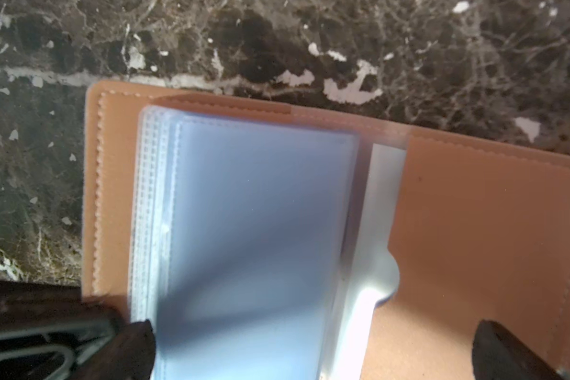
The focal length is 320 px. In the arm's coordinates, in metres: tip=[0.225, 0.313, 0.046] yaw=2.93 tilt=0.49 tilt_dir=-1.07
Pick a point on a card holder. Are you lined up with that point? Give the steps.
Card holder: at (477, 226)
Spot straight below the gripper: (328, 306)
Error right in the image ~ 0.046 m
Error up in the image ~ 0.028 m
Image right, in the arm's axes = (cos(yaw), sin(yaw)) = (cos(2.93), sin(2.93)) = (-0.978, 0.210)
Image up, in the arm's axes = (-sin(yaw), cos(yaw)) = (-0.210, -0.978)
Move = error right * image right + error up * image up = 0.046 * (-0.978, 0.210) + 0.028 * (-0.210, -0.978) = (-0.051, -0.018) m
Target = tip + move = (0.225, 0.313) + (-0.051, -0.018) = (0.174, 0.295) m
Distance to move = sqrt((-0.051)**2 + (-0.018)**2) = 0.054 m
Lined up (within 0.02 m)? 0.054 >= 0.02, so no
